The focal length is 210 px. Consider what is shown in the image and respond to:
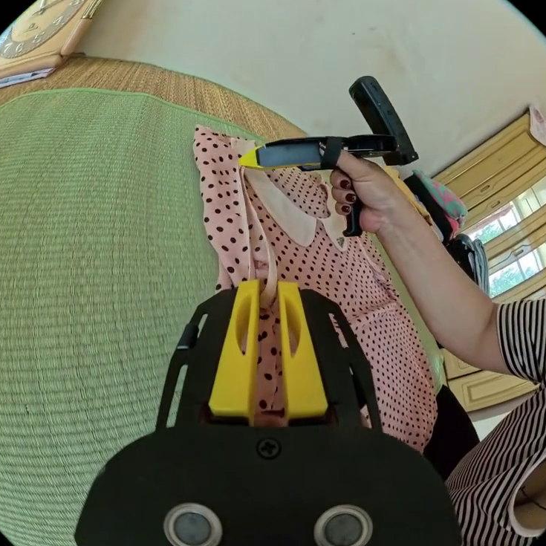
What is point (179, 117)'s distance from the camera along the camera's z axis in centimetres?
28.7

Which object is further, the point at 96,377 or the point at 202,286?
the point at 202,286

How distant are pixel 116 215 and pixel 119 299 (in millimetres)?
85

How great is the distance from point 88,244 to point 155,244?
0.064 metres

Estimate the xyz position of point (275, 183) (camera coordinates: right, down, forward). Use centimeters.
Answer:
(0.6, -16.1, 35.8)

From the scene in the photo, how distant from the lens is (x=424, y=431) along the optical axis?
0.272m

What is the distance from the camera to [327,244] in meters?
0.373

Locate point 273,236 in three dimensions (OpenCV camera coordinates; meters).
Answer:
(0.001, -0.050, 0.287)

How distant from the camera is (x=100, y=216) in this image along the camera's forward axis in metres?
0.151

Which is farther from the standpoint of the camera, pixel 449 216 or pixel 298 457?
pixel 449 216

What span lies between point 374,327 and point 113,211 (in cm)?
40.9

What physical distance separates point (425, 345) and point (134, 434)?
2.349 ft

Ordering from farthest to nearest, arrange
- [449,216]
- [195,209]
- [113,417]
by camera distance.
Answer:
[449,216], [195,209], [113,417]

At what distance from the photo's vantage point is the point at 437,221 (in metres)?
0.920

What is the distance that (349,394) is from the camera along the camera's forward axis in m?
0.063

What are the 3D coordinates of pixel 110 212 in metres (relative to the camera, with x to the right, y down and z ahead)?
(-0.153, -0.061, 0.159)

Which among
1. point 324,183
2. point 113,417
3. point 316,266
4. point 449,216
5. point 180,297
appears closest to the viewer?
point 113,417

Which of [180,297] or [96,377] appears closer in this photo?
[96,377]

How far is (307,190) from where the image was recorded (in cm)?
42.4

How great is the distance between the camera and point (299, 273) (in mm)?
282

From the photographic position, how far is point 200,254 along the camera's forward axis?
8.16 inches
